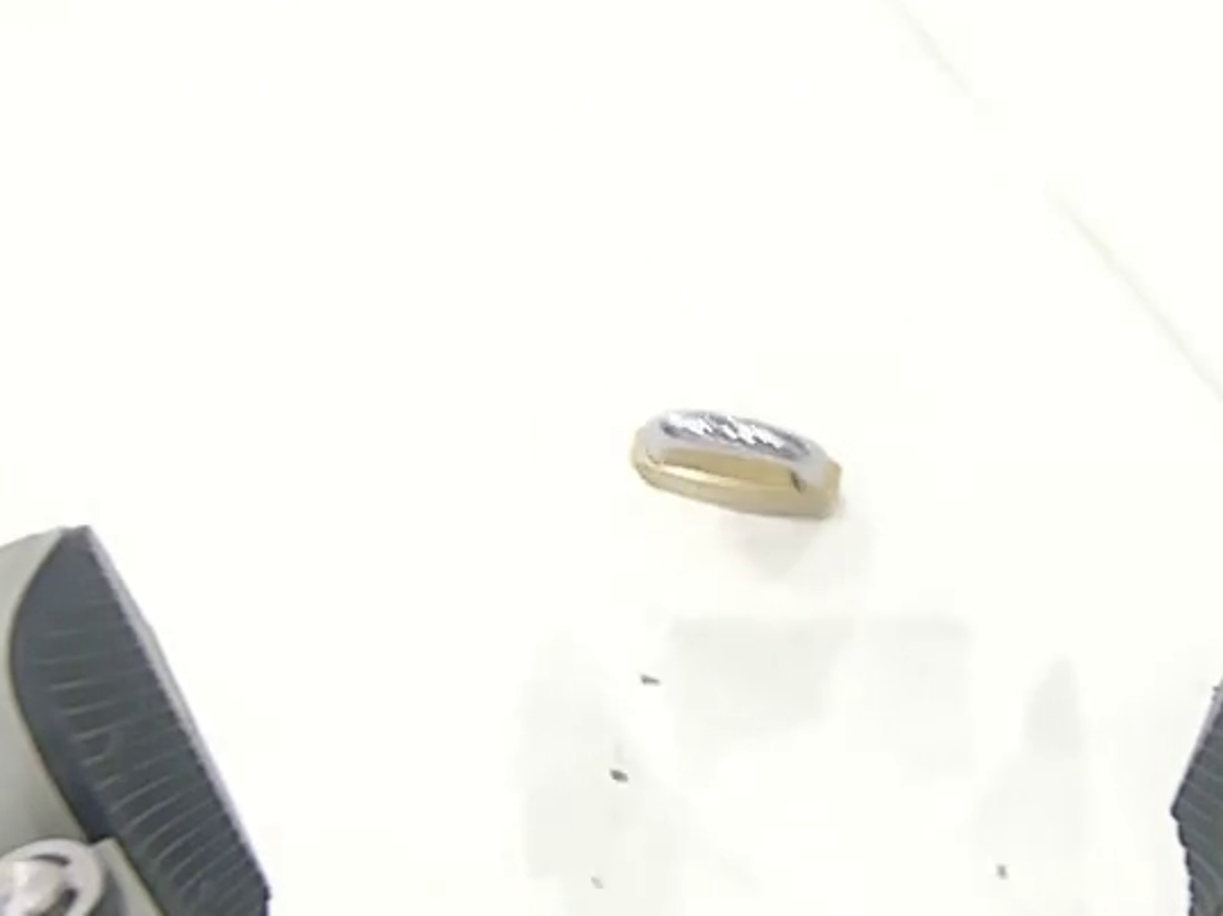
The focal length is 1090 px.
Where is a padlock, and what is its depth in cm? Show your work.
Location: (735, 464)
Edges: (632, 443), (839, 484)
Apparent size = sqrt((839 - 632)^2 + (484 - 443)^2) = 211 px
Actual size ≈ 4.5 cm
Depth = focal length * actual size / apparent size = 1090 * 4.5 / 211 = 23.2 cm
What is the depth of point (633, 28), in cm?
26.9
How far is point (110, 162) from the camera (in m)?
0.272
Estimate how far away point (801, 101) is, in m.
0.266
